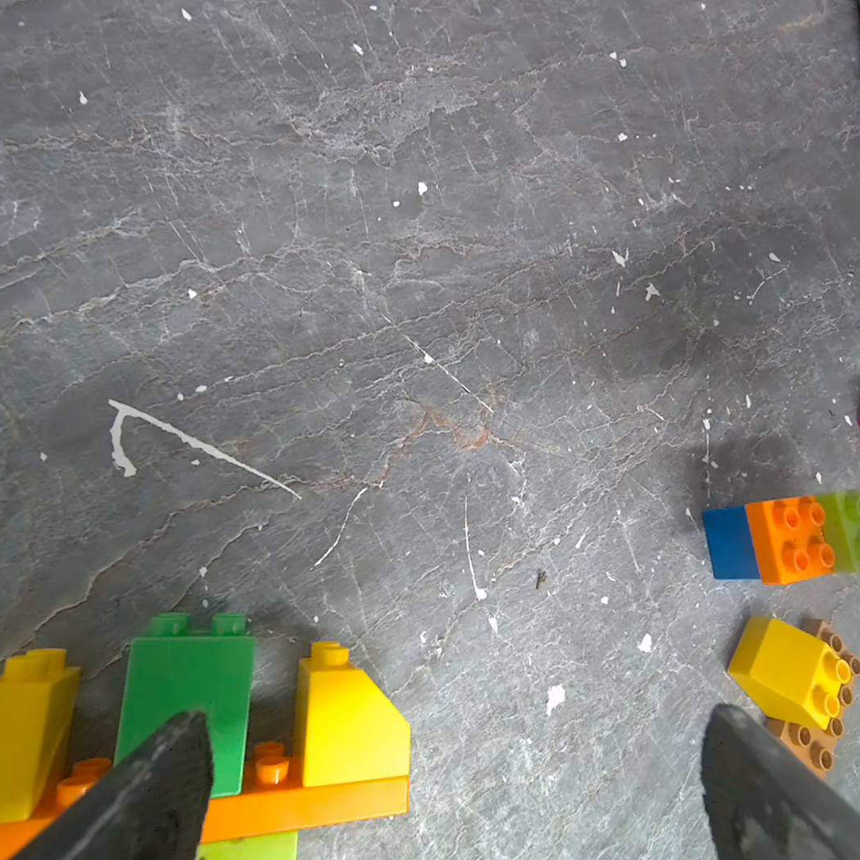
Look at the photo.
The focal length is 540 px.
Prompt: With the wrist camera held in place, toward which side should the green brick @ column 190, row 671 be moved to centre it horizontally in the image?
Response: right

Prompt: Is advancing the gripper 3 cm too little to take its fingertips up to the green brick @ column 190, row 671? Return a boolean.
Response: true

